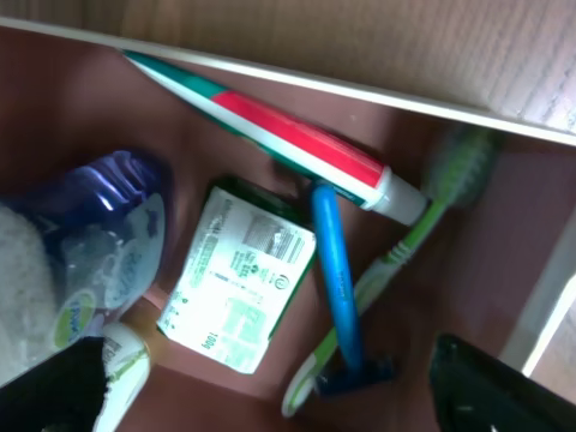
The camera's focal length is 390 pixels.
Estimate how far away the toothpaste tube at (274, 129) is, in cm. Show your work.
Physical size ≈ 1.7 cm
Edges: (263, 149), (283, 113)
Apparent size = √((283 - 263)² + (149 - 113)²) = 41 px
Distance from the camera = focal length · physical size / apparent size = 390 · 1.7 / 41 = 16.2 cm
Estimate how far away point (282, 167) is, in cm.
18.6
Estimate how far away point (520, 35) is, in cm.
14.9
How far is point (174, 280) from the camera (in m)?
0.22
